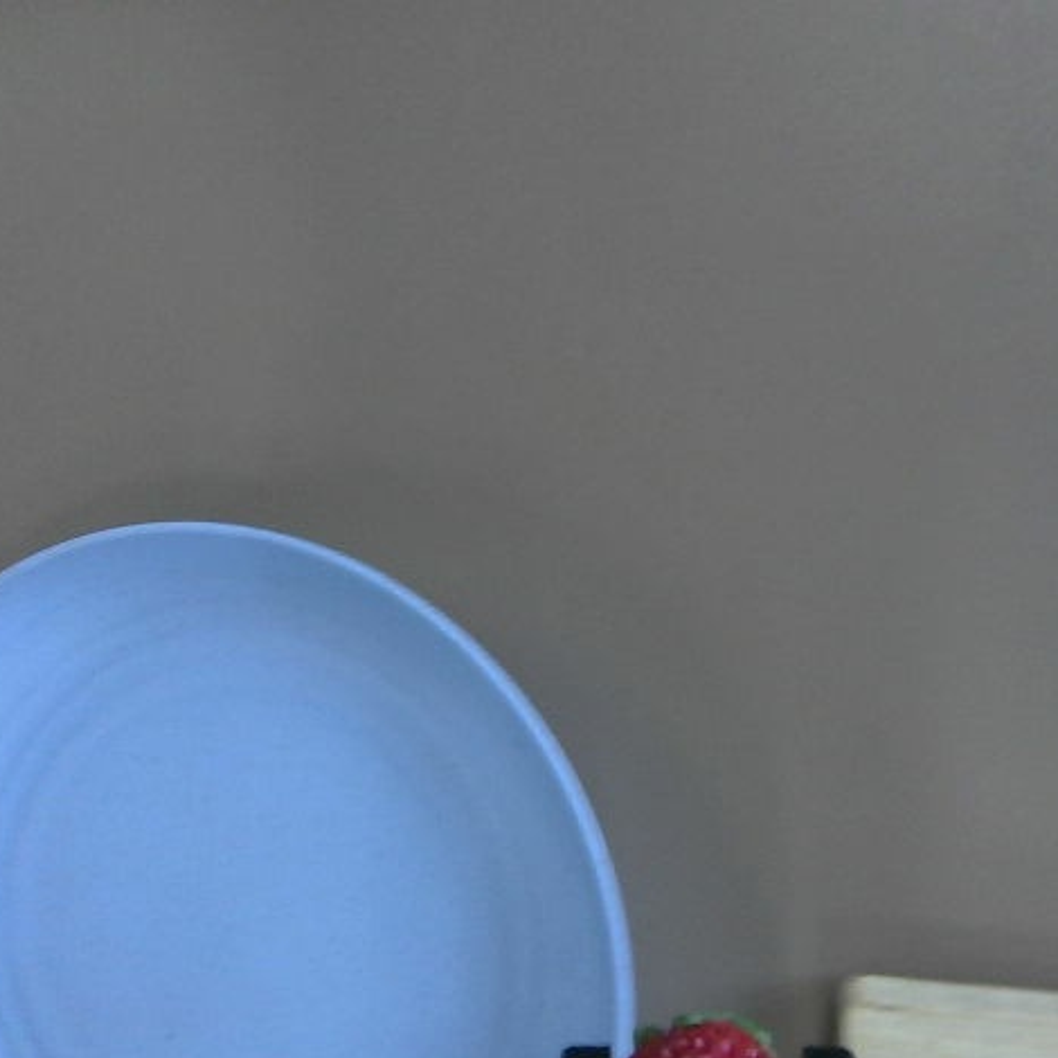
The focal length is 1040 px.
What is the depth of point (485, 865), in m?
0.273
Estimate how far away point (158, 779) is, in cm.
29.4
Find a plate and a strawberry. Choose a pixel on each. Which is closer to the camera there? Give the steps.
Plate: pixel (237, 820), depth ≈ 28.9 cm
Strawberry: pixel (701, 1047), depth ≈ 15.5 cm
Comparison: 15.5 < 28.9
Closer: strawberry
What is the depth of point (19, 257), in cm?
30.9
